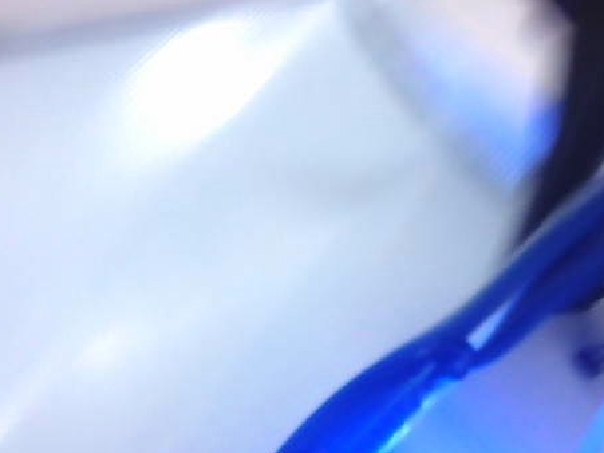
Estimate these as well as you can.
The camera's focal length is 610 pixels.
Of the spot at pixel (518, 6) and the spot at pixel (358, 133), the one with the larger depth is the spot at pixel (518, 6).
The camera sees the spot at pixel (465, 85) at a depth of 360 mm.
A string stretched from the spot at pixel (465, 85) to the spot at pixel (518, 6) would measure 95 mm.
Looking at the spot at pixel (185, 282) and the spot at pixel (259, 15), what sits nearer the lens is the spot at pixel (185, 282).
